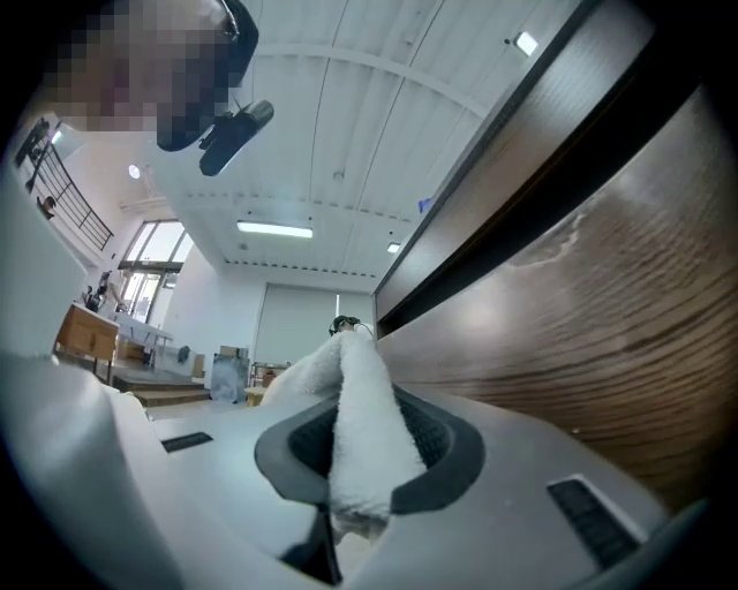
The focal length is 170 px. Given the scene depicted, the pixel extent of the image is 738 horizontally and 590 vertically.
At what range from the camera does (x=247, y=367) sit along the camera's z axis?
291.0 centimetres

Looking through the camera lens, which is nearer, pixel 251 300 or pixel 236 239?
pixel 236 239

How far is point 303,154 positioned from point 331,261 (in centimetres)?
240.2

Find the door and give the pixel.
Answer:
[600, 312]

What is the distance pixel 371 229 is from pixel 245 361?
3498 millimetres

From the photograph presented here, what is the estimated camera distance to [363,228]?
3.07 metres

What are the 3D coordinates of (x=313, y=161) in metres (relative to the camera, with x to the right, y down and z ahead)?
(-0.767, -1.733, 1.874)

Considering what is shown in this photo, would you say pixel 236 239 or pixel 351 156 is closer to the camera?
pixel 351 156

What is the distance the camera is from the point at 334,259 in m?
3.94

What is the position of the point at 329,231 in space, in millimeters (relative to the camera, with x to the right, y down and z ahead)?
(-794, -1187, 3064)

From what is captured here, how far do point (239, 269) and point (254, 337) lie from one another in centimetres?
181.1

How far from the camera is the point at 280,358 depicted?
11.659ft

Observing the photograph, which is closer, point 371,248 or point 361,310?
point 371,248

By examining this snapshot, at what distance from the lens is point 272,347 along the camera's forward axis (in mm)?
3577

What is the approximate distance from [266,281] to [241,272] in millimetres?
745

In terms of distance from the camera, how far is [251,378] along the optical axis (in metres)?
2.99

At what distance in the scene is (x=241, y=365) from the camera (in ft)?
8.67

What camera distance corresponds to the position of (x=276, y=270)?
4106mm
